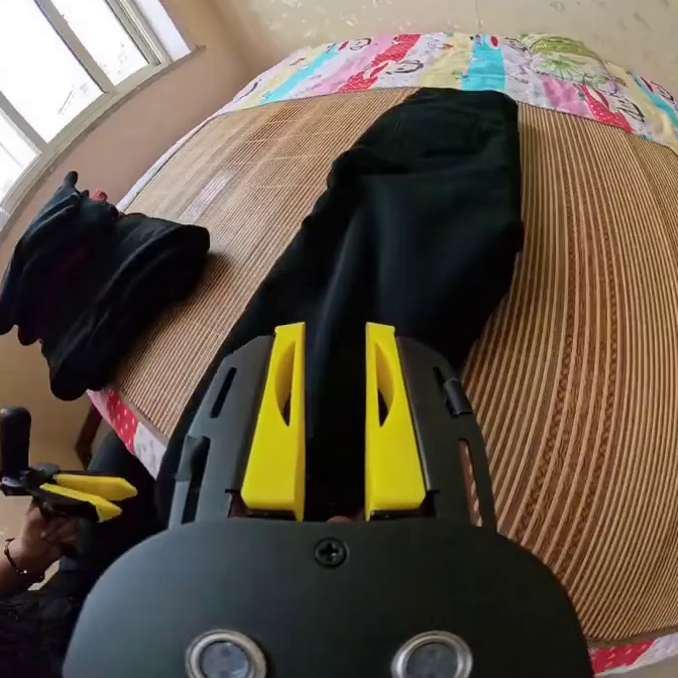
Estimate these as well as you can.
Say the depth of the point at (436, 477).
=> about 6.4 centimetres
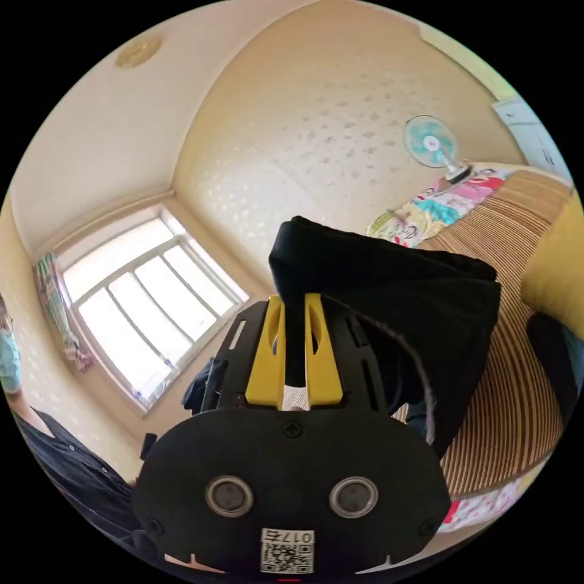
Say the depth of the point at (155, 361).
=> about 121.2 centimetres
